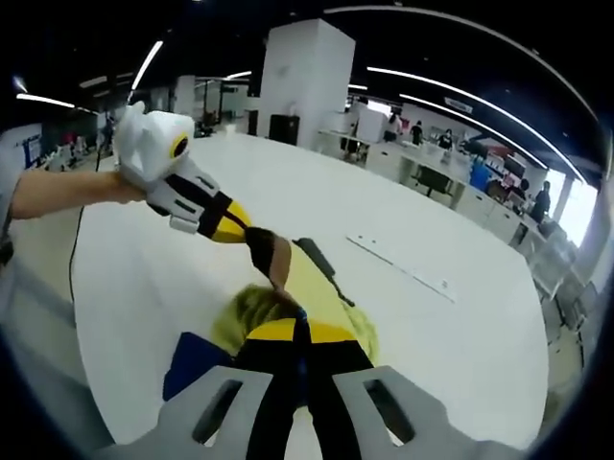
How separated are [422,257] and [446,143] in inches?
215.05

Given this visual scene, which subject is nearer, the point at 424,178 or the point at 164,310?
the point at 164,310

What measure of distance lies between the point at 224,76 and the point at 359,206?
6.812 metres

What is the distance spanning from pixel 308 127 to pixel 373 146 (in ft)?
3.420

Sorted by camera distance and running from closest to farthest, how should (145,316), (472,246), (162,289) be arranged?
(145,316) < (162,289) < (472,246)

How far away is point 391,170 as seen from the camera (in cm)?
207.8

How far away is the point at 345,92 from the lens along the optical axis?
109.64 inches

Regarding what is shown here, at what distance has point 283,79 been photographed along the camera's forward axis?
2433mm

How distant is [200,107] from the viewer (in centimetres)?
493.7

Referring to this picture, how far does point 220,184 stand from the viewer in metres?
0.616

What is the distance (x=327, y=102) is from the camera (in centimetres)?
263.9

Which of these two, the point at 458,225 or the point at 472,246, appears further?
the point at 458,225

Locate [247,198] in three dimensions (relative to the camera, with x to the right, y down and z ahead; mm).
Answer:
(-154, -90, 553)

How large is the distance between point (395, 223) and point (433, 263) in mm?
172

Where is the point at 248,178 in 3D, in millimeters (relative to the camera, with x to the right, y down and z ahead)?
(-189, -183, 679)

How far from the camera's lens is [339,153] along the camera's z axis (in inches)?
137.92

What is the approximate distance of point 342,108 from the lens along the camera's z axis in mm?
2936

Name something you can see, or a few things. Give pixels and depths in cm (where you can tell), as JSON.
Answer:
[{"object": "yellow garment", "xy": [312, 283]}, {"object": "long pale strip", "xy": [401, 265], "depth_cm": 39.4}]
